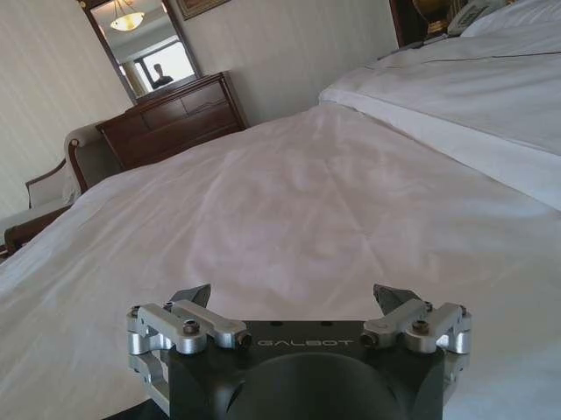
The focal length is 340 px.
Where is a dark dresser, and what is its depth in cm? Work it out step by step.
Position in the image: (172, 119)
Edge pixels: (107, 145), (233, 97)
Span in pixels = sqrt((233 - 107)^2 + (145 - 97)^2) = 135 px
True span: about 115.8 cm
Depth = focal length * true span / span in pixels = 340 * 115.8 / 135 = 291.6 cm
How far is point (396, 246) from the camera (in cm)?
36.8
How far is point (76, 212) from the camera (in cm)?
112.5
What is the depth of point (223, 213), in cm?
61.1
